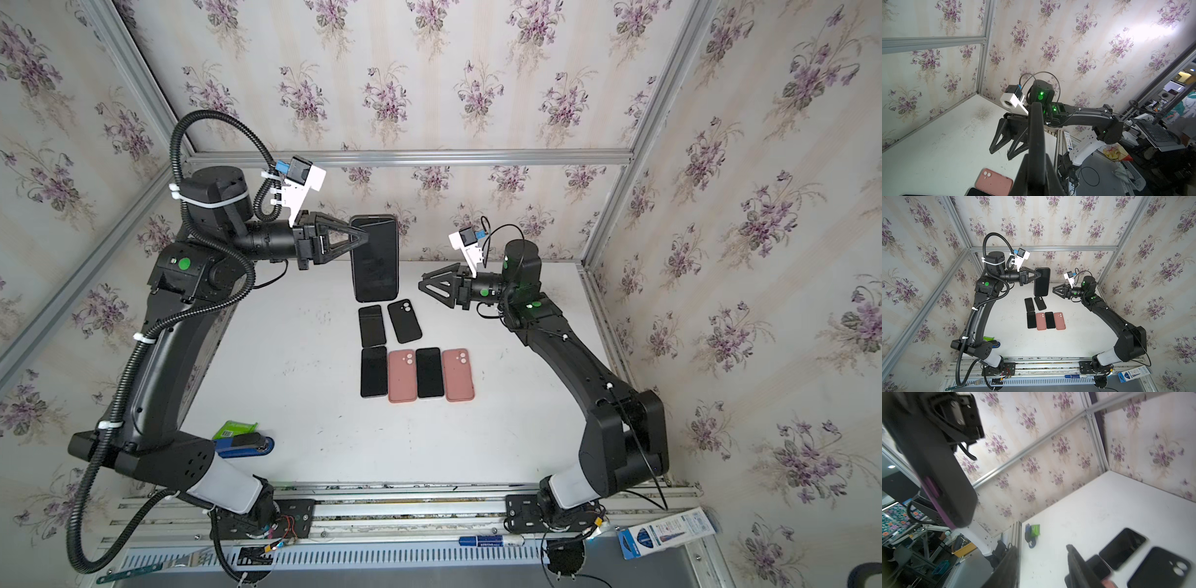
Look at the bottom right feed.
If the gripper moves 200 mm in the direction it points, is it still short of the black case @ (x=1159, y=570), or not? (Y/N) N
Where's the black case @ (x=1159, y=570) relative to the claw, left or right? right
Up or down in my own frame, to aim at the black case @ (x=1159, y=570)? down
